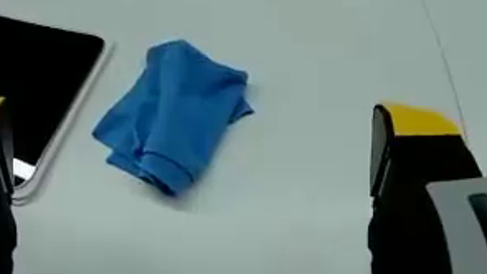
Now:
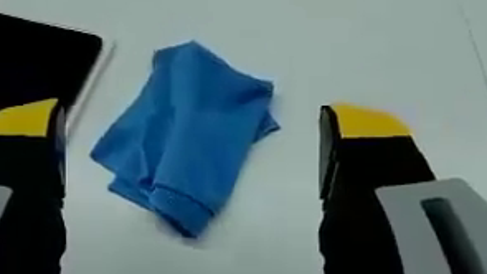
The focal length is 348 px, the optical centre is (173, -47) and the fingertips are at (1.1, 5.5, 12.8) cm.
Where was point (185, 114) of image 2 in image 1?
[171, 100]
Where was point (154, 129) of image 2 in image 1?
[145, 113]
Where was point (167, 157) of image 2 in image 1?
[154, 135]
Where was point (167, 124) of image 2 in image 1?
[155, 108]
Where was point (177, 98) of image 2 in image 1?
[165, 86]
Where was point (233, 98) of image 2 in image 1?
[212, 86]
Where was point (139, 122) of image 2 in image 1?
[133, 107]
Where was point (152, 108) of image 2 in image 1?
[145, 95]
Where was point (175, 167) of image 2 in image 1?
[161, 142]
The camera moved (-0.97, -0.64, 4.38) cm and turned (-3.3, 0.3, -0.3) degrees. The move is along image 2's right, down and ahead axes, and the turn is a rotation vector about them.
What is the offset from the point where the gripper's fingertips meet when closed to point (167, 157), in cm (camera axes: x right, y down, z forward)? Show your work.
Same point in image 1: (154, 135)
Lens distortion: too large to triangulate
Depth by eye ≈ 15.5 cm
Right of the camera ≈ -0.3 cm
Down from the camera ≈ 10.4 cm
Offset = (right, down, depth) - fingertips = (-0.3, 10.4, 15.5) - (1.1, 5.5, 12.8) = (-1.4, 4.9, 2.7) cm
Is that point where the fingertips would close? no
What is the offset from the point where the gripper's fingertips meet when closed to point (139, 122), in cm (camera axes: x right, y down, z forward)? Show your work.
Same point in image 1: (133, 107)
Lens distortion: large, but it has little effect on this depth
Corrected for the turn = (133, 107) rotated by (3.3, -0.3, 0.3) degrees = (131, 83)
Disparity in y = 83 - 122 = -39 px
Pixels from centre = 83 - (-47) = 130 px
Depth = (focal length · move down - pixels from centre · move ahead) / disparity = (348 · (-0.64) - 130 · 4.38) / (-39) = (-222.72 - 569.4) / (-39) = -792.12 / (-39) = 20.3 cm
Right of the camera ≈ -2.2 cm
Down from the camera ≈ 10.9 cm
Offset = (right, down, depth) - fingertips = (-2.2, 10.9, 20.3) - (1.1, 5.5, 12.8) = (-3.3, 5.4, 7.5) cm
Is that point where the fingertips would close? no
